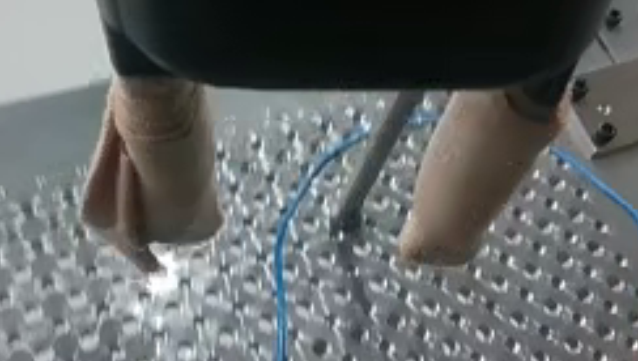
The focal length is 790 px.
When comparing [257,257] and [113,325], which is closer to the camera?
[113,325]

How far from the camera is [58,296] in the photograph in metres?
0.363

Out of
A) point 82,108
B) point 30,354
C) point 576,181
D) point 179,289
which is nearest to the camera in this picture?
point 30,354

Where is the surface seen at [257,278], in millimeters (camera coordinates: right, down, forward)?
(-30, 48, 386)

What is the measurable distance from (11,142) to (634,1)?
0.388 meters

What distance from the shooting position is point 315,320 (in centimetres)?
38.2

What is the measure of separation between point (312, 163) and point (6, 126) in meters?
0.158

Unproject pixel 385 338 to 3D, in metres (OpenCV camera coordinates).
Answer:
(0.032, 0.076, 0.385)

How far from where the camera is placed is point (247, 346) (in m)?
0.370

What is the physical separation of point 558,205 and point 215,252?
0.188 m

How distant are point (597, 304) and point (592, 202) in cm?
5.9

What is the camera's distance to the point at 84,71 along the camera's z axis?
124.2 centimetres

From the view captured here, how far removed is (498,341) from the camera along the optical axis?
0.395m

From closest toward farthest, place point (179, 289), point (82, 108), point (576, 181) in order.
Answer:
point (179, 289) → point (82, 108) → point (576, 181)

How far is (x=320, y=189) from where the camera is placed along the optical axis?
41.5 cm

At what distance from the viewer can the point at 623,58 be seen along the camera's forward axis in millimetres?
494

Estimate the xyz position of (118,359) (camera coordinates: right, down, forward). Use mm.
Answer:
(-90, 81, 357)

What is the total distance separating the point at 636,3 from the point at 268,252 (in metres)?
0.299

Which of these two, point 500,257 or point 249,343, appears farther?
point 500,257

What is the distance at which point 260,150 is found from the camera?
418mm

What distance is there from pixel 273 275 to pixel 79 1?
41.42 inches

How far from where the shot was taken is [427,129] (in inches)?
17.59

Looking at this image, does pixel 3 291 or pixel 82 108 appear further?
pixel 82 108
